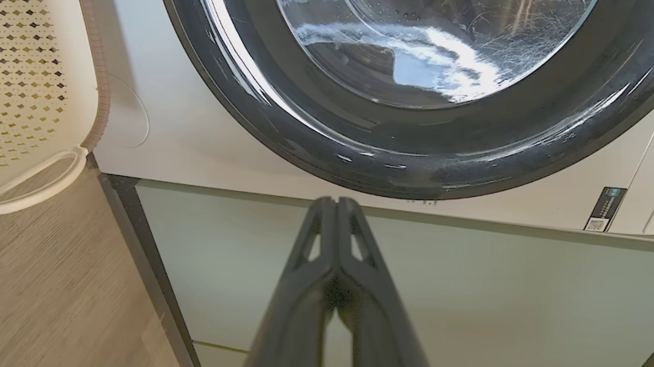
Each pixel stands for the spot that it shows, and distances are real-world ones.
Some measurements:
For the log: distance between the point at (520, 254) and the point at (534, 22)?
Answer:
~29 centimetres
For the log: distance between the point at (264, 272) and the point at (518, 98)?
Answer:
~45 centimetres
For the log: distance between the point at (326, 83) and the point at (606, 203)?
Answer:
~34 centimetres
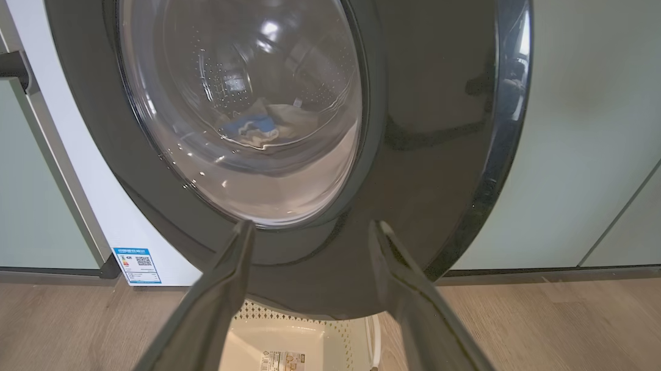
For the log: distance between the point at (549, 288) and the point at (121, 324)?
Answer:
~97 centimetres
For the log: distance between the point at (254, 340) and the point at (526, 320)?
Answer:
~58 centimetres
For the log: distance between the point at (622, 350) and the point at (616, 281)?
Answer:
~23 centimetres
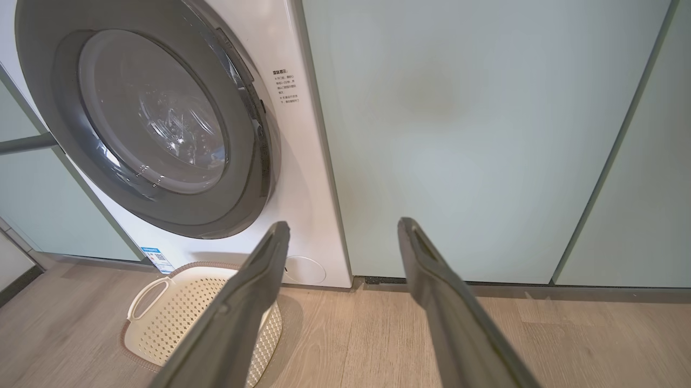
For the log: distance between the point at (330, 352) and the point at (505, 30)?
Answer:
~62 centimetres
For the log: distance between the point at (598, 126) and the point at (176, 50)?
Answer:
~59 centimetres
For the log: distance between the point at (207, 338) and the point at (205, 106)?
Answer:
~45 centimetres
